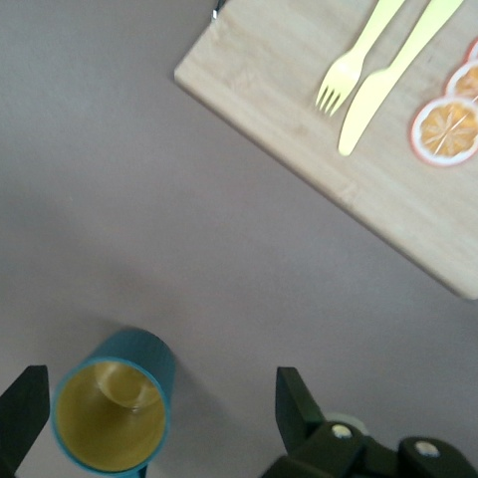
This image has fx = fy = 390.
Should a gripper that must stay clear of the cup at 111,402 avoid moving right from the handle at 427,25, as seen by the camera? no
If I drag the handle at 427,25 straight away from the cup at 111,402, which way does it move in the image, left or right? right
